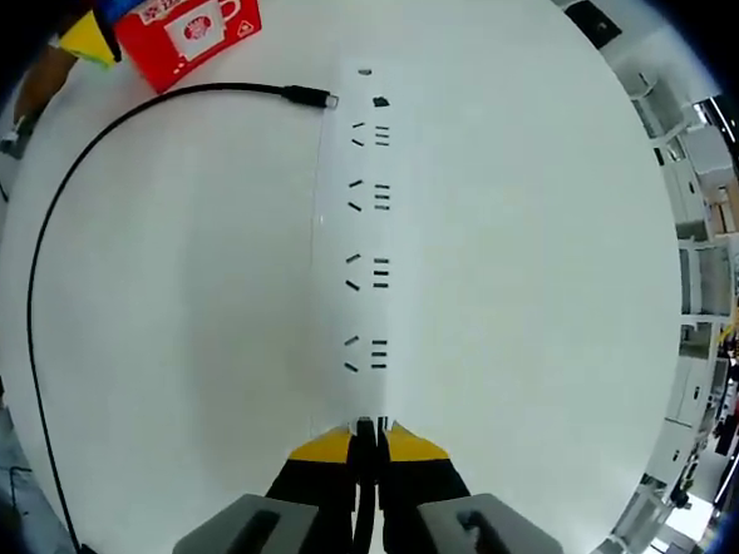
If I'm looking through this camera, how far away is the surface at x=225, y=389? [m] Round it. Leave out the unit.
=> 0.12
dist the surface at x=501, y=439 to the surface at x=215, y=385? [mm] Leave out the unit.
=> 181
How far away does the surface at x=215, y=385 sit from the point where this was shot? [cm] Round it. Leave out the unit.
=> 12
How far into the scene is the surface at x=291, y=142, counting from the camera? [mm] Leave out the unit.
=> 134
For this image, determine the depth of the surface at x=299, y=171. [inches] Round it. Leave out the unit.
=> 5
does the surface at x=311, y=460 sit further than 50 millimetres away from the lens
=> yes
